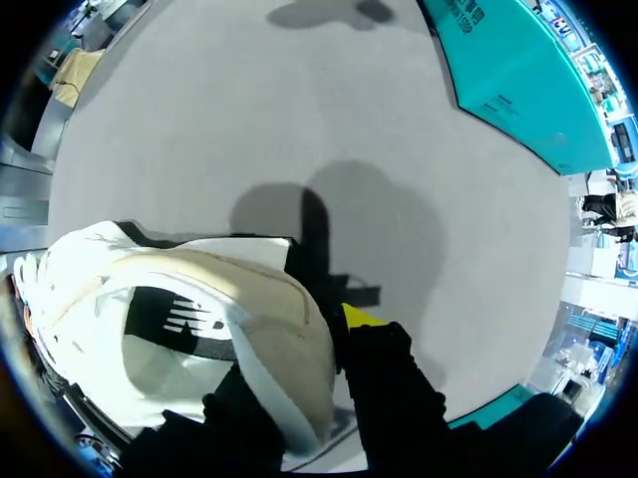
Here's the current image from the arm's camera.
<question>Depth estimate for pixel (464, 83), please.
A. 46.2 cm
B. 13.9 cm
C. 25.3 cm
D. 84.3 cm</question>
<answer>B</answer>
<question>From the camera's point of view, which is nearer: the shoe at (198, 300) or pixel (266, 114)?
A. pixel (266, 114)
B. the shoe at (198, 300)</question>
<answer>B</answer>
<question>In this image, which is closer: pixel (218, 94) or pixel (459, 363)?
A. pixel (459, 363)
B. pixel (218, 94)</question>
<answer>B</answer>
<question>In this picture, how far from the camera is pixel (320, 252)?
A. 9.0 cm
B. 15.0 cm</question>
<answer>B</answer>
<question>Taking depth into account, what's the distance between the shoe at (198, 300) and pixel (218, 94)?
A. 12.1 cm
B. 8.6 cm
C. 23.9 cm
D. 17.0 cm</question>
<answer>D</answer>
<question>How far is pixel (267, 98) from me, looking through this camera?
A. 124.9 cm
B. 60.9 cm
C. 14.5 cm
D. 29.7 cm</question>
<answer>C</answer>
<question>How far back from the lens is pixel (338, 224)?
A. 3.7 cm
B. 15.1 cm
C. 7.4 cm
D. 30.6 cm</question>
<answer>B</answer>
